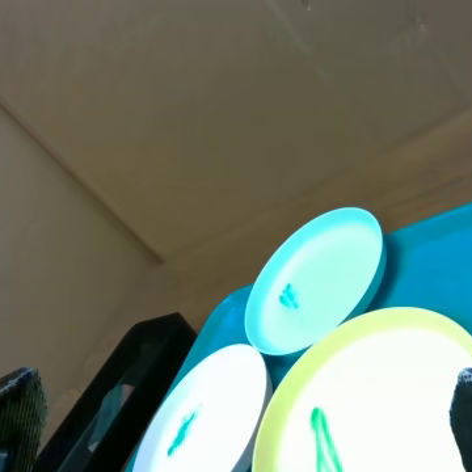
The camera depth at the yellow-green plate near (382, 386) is 313mm.
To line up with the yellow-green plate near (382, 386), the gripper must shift right.
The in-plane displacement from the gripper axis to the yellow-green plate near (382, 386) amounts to 99mm to the right and 161mm down.
